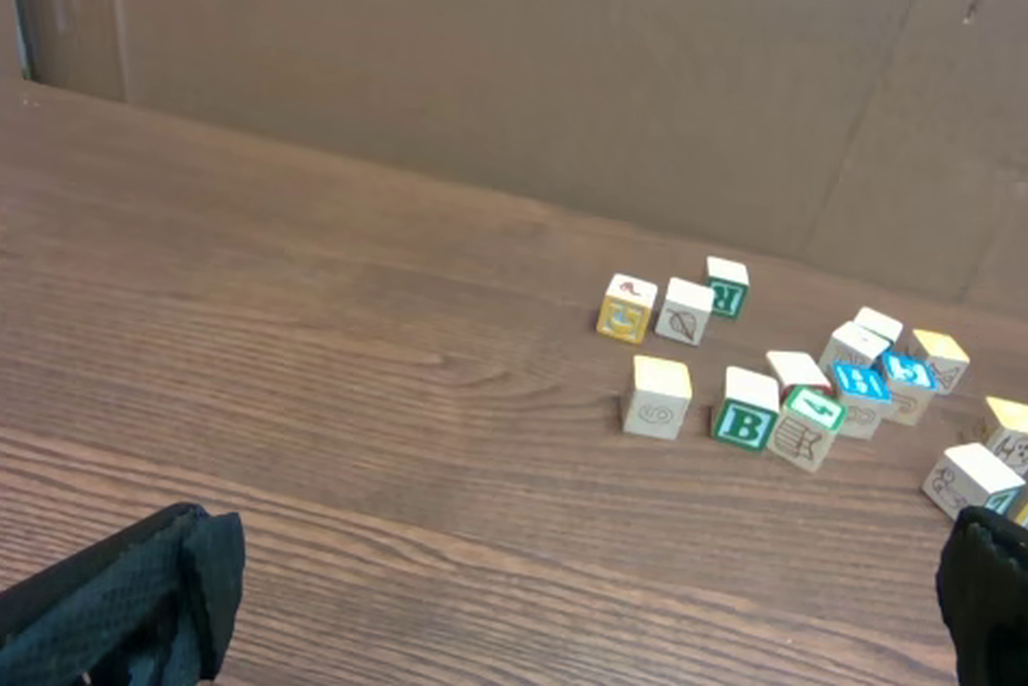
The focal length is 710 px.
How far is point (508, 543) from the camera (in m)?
0.30
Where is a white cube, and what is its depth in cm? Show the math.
Position in the image: (974, 480)
Endpoints: (951, 515), (993, 456)
Apparent size = √((993 - 951)² + (515 - 456)²) = 72 px
True size ≈ 3.8 cm
Distance from the camera = focal length × true size / apparent size = 710 × 3.8 / 72 = 37.5 cm
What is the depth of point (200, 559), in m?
0.08
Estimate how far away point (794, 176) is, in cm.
60.0
